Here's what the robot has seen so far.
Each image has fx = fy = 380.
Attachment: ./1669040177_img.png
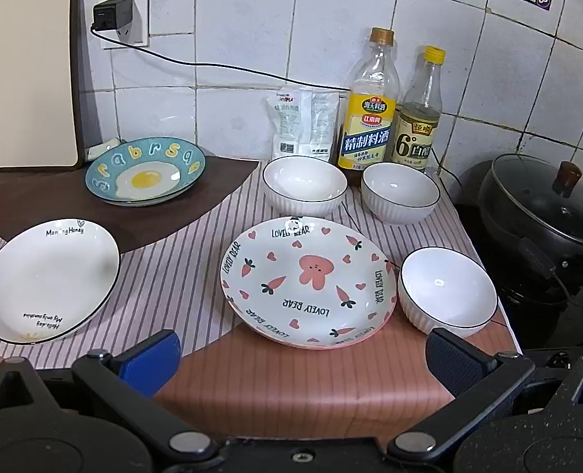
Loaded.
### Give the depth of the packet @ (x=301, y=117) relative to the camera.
The range from the camera to the packet @ (x=301, y=117) is 60.5 cm.

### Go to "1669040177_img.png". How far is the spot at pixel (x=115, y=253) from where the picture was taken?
The distance from the camera to the spot at pixel (x=115, y=253) is 42.5 cm.

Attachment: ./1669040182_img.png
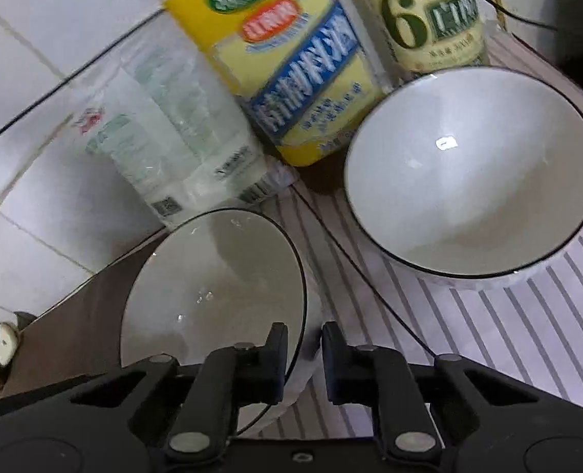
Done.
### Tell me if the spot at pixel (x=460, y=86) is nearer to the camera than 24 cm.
yes

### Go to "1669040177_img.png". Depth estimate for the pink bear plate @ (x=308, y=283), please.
The pink bear plate @ (x=308, y=283) is at a depth of 45.1 cm.

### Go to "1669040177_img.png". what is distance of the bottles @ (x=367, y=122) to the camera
The bottles @ (x=367, y=122) appear at a camera distance of 56.4 cm.

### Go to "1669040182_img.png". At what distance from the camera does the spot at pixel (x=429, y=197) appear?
Judging by eye, the spot at pixel (x=429, y=197) is 19.9 cm from the camera.

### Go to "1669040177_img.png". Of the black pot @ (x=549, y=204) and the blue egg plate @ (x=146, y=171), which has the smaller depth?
Between the black pot @ (x=549, y=204) and the blue egg plate @ (x=146, y=171), the one closer to the camera is the black pot.

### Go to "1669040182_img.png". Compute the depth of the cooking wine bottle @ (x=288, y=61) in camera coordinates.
The distance from the camera to the cooking wine bottle @ (x=288, y=61) is 17.8 cm.

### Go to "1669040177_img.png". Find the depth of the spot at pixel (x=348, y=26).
The camera's distance to the spot at pixel (x=348, y=26) comes out to 52.9 cm.

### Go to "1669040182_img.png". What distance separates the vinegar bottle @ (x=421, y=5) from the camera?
Relative to the camera, the vinegar bottle @ (x=421, y=5) sits at a depth of 16.6 cm.

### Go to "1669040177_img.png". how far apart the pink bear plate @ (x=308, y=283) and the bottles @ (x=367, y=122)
The straight-line distance between the pink bear plate @ (x=308, y=283) and the bottles @ (x=367, y=122) is 27.6 cm.

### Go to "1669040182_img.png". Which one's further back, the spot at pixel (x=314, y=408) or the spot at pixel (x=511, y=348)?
Between the spot at pixel (x=314, y=408) and the spot at pixel (x=511, y=348), the greater distance from the camera belongs to the spot at pixel (x=314, y=408).

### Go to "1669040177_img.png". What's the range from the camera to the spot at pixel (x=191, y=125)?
In camera coordinates, the spot at pixel (x=191, y=125) has a depth of 64.6 cm.

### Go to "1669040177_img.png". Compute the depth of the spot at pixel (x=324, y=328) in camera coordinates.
Looking through the camera, the spot at pixel (x=324, y=328) is about 40.3 cm away.

